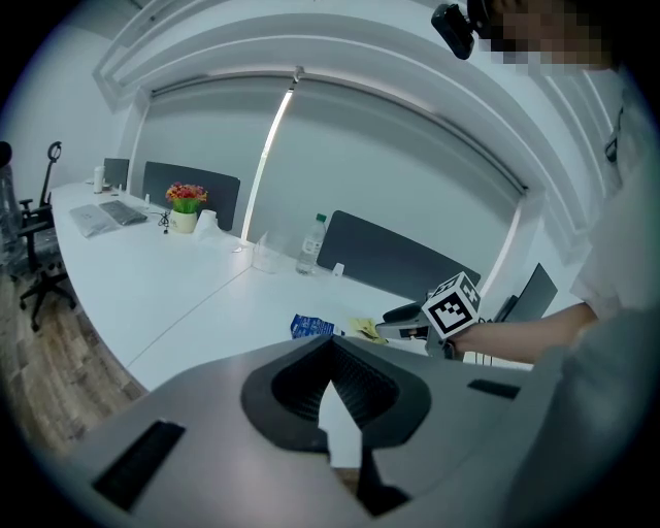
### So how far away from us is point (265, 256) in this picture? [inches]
18.2 inches

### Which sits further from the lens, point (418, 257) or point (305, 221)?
Point (305, 221)

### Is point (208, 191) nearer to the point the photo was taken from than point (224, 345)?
No

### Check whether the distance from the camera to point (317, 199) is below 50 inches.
Yes

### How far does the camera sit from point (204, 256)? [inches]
16.3 inches

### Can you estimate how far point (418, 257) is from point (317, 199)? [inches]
23.5 inches

